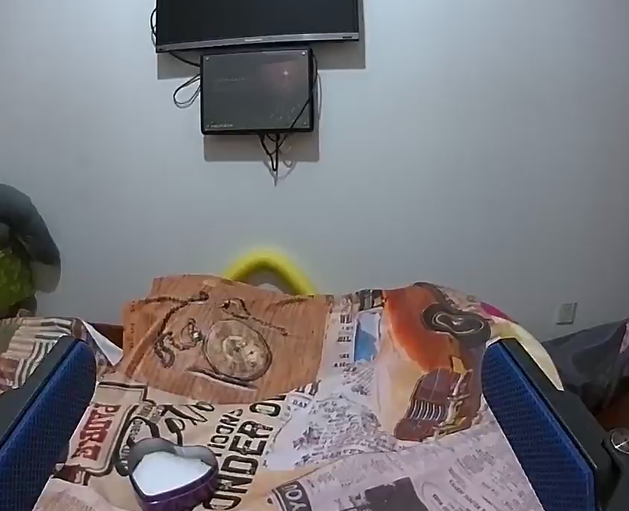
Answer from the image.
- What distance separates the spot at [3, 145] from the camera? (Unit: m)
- 1.649 metres
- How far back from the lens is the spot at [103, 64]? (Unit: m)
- 1.550 metres
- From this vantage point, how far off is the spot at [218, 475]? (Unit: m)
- 0.474 metres
